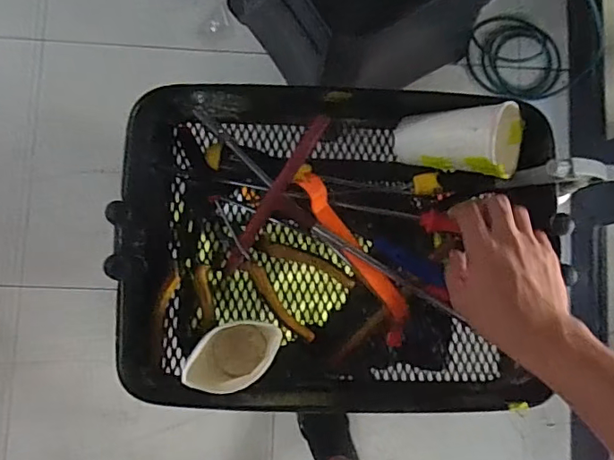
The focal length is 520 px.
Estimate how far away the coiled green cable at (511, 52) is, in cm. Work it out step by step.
Opposite edges: (466, 69), (569, 69)
Physical size across the line of sight: about 26.4 cm
Apparent size = 569 - 466 = 103 px
Distance from the camera = focal length * physical size / apparent size = 520 * 26.4 / 103 = 133.3 cm
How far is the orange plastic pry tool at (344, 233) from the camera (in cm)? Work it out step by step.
Opposite edges: (302, 175), (402, 319)
Physical size across the line of sight: about 18.1 cm
Apparent size = sqrt((402 - 302)^2 + (319 - 175)^2) = 175 px
Distance from the camera = focal length * physical size / apparent size = 520 * 18.1 / 175 = 53.8 cm
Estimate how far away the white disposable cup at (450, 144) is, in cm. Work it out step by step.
Opposite edges: (392, 132), (520, 148)
Physical size across the line of sight: about 13.7 cm
Apparent size = sqrt((520 - 392)^2 + (148 - 132)^2) = 129 px
Distance from the camera = focal length * physical size / apparent size = 520 * 13.7 / 129 = 55.2 cm
